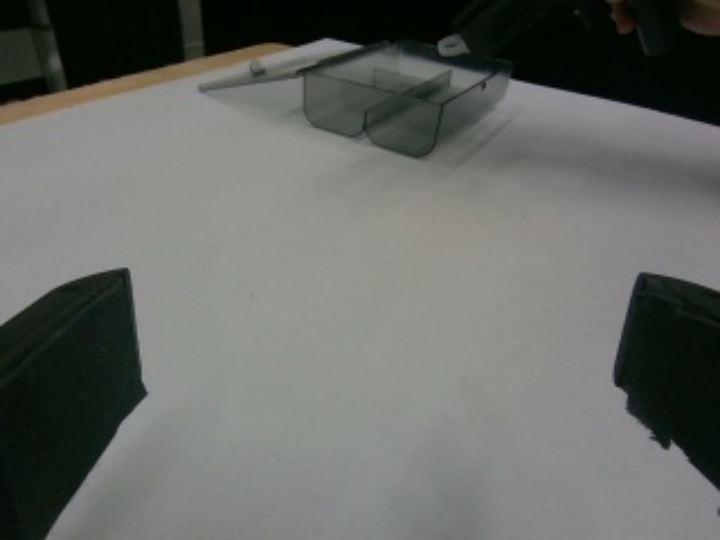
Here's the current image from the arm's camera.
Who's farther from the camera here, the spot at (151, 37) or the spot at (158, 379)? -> The spot at (151, 37)
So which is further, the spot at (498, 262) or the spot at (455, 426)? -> The spot at (498, 262)
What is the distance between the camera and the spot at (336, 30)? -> ~987 mm
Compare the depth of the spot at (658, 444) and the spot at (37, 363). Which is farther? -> The spot at (658, 444)
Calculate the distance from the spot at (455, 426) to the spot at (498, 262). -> ~118 mm
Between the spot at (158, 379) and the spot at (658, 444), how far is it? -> ~191 mm
